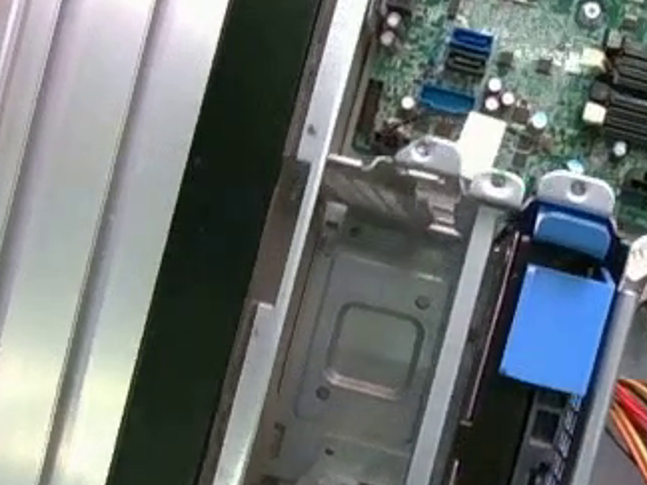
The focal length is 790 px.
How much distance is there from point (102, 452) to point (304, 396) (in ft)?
0.305

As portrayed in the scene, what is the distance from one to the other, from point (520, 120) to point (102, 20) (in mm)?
186

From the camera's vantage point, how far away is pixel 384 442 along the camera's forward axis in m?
0.334

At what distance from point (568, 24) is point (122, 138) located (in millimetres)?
195

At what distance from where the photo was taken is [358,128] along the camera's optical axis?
32.6 cm

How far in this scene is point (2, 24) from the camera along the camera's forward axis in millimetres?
373

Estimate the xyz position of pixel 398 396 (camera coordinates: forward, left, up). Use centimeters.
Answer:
(33.4, -3.2, -6.6)

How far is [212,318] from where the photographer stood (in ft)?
0.560

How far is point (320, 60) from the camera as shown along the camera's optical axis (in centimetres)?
17.6

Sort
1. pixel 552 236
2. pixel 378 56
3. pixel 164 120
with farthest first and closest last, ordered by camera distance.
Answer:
1. pixel 164 120
2. pixel 378 56
3. pixel 552 236

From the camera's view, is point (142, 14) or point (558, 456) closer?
point (558, 456)

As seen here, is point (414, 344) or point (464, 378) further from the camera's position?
point (414, 344)

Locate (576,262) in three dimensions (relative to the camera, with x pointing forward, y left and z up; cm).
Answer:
(17.8, -5.9, -0.4)

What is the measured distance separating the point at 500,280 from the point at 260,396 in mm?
61

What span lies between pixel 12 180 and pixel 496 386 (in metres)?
0.263

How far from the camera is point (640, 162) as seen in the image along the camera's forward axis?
12.11 inches

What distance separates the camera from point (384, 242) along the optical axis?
0.338 m

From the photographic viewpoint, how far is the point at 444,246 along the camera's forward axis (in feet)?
1.086

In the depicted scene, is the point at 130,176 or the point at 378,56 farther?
the point at 130,176

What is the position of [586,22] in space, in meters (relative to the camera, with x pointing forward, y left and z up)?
(0.315, -0.107, 0.090)

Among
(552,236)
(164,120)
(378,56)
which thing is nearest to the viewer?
(552,236)

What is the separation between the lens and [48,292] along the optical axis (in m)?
0.364

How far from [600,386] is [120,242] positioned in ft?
0.779
